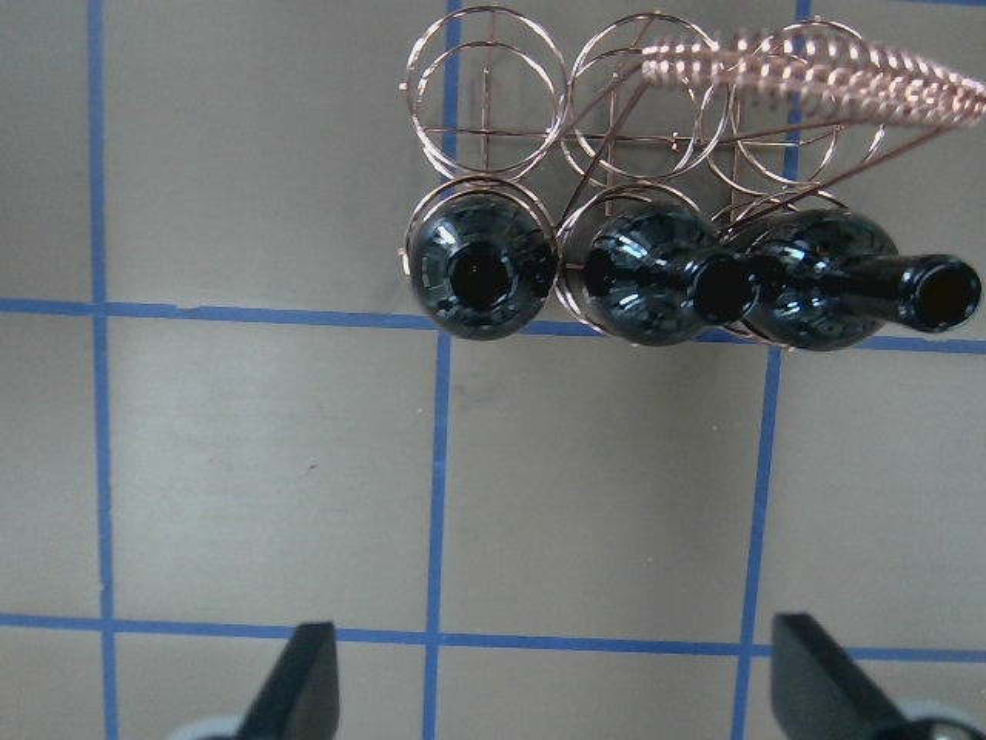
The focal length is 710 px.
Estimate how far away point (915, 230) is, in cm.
50.4
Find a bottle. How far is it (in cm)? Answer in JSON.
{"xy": [834, 273], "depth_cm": 32.1}
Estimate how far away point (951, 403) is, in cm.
52.2
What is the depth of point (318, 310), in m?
0.51
